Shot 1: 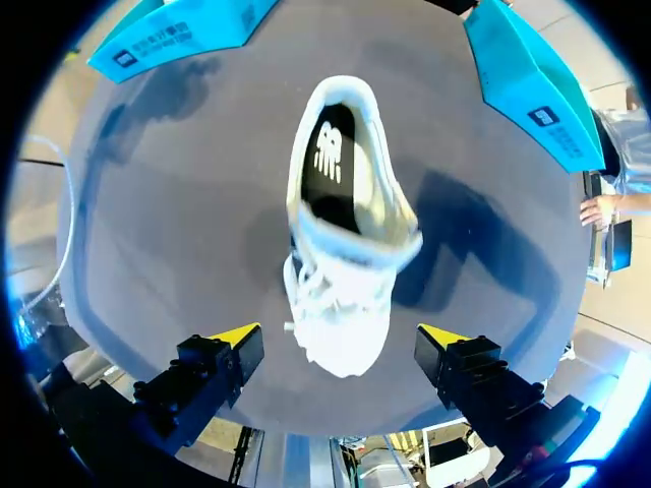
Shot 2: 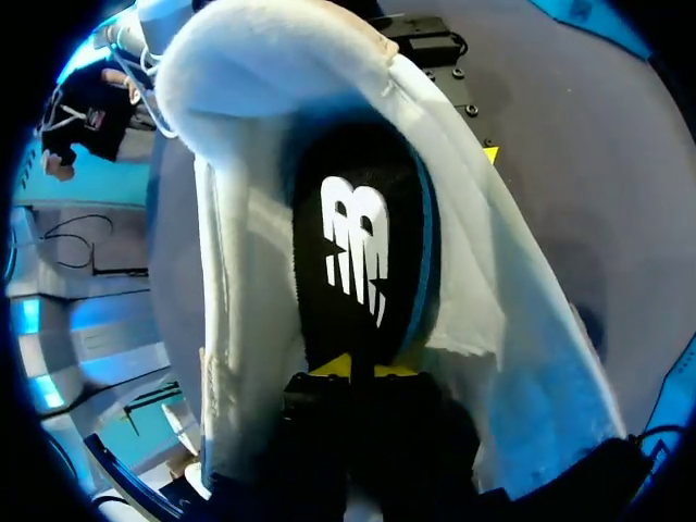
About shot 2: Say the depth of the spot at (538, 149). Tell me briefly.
Approximately 9.5 centimetres.
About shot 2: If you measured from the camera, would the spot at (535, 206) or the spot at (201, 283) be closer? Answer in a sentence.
That would be the spot at (535, 206).
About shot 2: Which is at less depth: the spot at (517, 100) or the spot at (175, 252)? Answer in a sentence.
It's the spot at (517, 100).
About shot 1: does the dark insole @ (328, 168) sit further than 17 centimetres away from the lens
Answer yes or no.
Yes.
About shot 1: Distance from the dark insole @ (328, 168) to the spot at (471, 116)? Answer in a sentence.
It's about 25.3 centimetres.
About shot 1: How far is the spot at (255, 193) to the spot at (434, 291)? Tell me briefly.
Estimated: 25.7 centimetres.
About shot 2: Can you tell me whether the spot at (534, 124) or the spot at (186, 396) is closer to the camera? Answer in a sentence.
The spot at (534, 124) is nearer the lens.
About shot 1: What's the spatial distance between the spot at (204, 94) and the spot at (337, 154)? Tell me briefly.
Somewhere around 22.3 centimetres.
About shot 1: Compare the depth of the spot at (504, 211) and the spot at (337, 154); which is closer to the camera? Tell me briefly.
The spot at (337, 154), I think.
